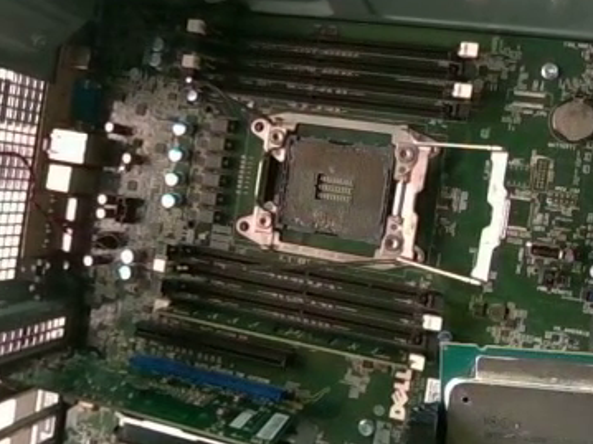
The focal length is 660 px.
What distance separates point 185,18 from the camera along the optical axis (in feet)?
1.07

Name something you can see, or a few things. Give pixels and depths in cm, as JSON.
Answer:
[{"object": "flat square silvery-topped cpu", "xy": [540, 443], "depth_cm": 14.3}]

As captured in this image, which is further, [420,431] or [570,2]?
[570,2]

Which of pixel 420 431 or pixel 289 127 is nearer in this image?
pixel 420 431

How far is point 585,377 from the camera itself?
0.15 meters

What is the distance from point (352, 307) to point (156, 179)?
0.383ft

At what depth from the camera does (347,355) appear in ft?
1.04

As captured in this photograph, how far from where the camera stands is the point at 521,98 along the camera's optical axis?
302 millimetres

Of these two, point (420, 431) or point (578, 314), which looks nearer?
point (420, 431)

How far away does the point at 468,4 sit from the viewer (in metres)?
0.27

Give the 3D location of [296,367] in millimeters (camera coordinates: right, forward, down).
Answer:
(0, 323, 70)

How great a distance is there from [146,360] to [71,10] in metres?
0.17

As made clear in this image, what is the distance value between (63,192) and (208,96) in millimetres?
85

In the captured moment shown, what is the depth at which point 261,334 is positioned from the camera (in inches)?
12.80

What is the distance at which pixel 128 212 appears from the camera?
33.1cm

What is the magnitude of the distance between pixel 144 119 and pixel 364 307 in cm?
14.4

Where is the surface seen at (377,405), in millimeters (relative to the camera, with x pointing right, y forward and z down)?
(38, 315, 86)

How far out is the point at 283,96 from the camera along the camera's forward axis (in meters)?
0.32
